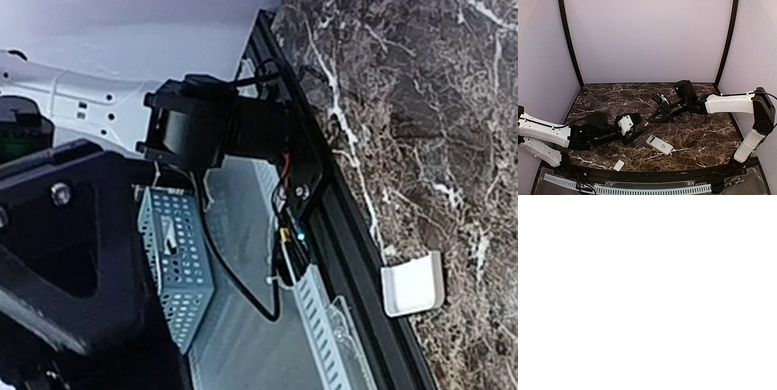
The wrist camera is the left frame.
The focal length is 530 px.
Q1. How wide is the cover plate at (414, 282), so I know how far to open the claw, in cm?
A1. 3.5 centimetres or so.

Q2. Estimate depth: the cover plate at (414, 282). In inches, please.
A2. Its depth is about 13.1 inches.

